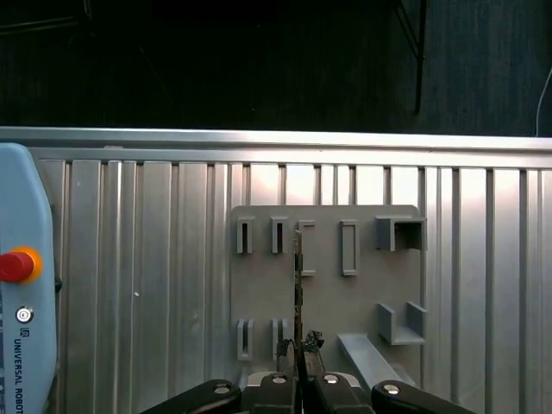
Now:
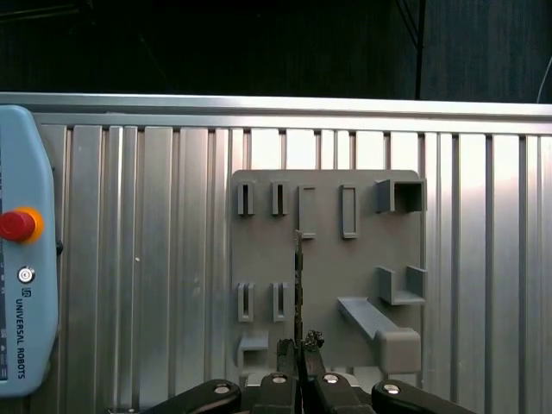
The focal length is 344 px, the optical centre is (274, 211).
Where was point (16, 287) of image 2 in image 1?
[15, 327]
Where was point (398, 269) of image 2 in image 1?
[399, 306]
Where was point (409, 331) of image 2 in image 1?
hidden
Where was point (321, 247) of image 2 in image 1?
[321, 284]
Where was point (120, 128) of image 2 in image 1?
[119, 162]
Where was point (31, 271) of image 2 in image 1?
[29, 310]
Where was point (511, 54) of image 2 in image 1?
[512, 65]
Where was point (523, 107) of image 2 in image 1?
[523, 140]
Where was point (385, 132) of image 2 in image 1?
[385, 166]
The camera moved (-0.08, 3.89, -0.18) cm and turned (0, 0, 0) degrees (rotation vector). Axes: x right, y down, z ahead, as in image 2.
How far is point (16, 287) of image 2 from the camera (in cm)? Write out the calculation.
In image 1: (15, 327)
Lens distortion: small
Without the rotation = (15, 327) rotated by (0, 0, 0) degrees = (15, 327)
Parallax in y = 327 - 287 = 40 px
Pixels from centre = 327 - 211 = 116 px
Depth = (focal length * move down - pixels from centre * move ahead) / parallax = (344 * 3.89 - 116 * (-0.18)) / 40 = (1338.16 - (-20.88)) / 40 = 1359.04 / 40 = 34.0 cm
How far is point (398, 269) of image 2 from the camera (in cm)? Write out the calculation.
In image 1: (399, 306)
Lens distortion: small
Without the rotation = (399, 306) rotated by (0, 0, 0) degrees = (399, 306)
Parallax in y = 306 - 269 = 37 px
Pixels from centre = 306 - 211 = 95 px
Depth = (focal length * move down - pixels from centre * move ahead) / parallax = (344 * 3.89 - 95 * (-0.18)) / 37 = (1338.16 - (-17.1)) / 37 = 1355.26 / 37 = 36.6 cm
